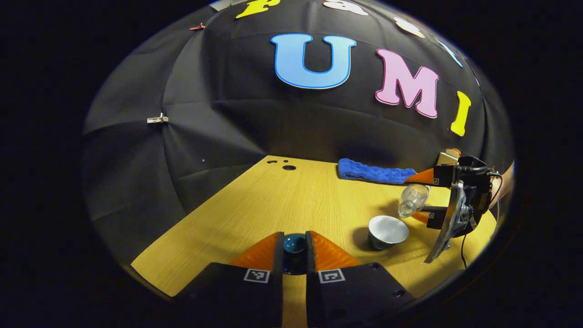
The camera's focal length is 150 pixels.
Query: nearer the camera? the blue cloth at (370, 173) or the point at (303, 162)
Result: the blue cloth at (370, 173)
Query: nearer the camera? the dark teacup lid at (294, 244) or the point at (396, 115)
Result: the dark teacup lid at (294, 244)
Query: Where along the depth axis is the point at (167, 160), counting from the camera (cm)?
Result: 43.0 centimeters
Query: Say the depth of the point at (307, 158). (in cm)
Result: 64.1 centimeters
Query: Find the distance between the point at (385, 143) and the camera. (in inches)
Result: 20.7 inches
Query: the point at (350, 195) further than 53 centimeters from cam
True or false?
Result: false
